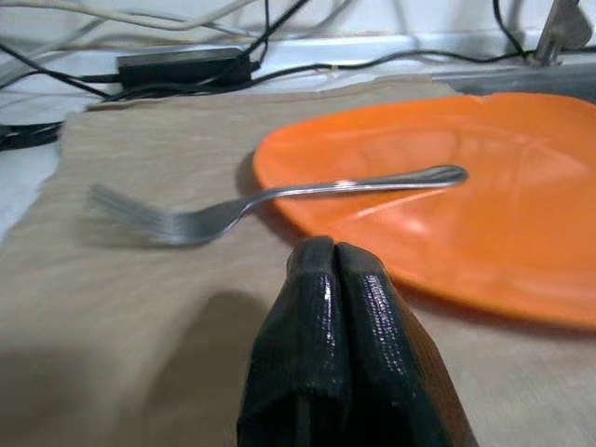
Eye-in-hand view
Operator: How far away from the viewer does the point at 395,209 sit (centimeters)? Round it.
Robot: 19 centimeters, roughly.
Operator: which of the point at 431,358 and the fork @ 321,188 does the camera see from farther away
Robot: The fork @ 321,188 lies farther out.
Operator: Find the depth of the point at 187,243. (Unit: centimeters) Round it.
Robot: It's 16 centimeters away.
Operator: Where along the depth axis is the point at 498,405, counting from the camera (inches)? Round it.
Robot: 4 inches, roughly.
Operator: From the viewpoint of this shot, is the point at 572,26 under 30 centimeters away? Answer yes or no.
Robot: no
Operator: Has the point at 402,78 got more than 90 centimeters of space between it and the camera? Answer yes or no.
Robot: no
